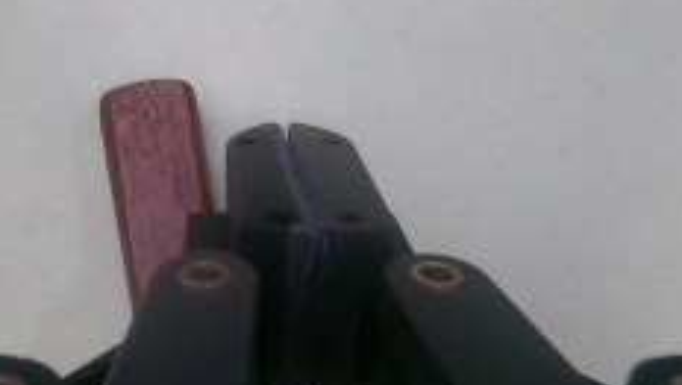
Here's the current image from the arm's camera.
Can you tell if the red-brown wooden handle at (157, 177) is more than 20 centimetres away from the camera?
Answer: no
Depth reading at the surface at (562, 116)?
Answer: approx. 12.4 centimetres
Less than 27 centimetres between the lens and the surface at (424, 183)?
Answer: yes
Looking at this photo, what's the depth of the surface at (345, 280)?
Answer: approx. 8.3 centimetres
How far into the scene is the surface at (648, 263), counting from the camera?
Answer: approx. 12.0 centimetres
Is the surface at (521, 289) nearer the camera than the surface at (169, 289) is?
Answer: no
